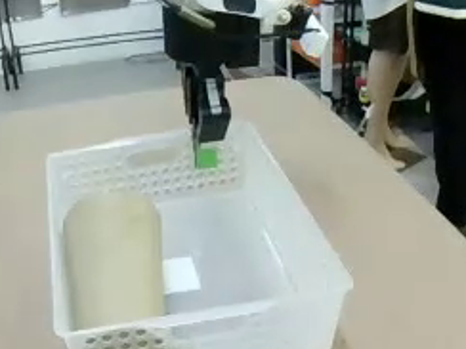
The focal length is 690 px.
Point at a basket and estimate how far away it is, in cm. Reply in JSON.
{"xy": [253, 224], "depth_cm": 70.4}
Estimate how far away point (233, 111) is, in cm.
98.1
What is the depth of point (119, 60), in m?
3.858
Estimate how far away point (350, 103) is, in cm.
306.7
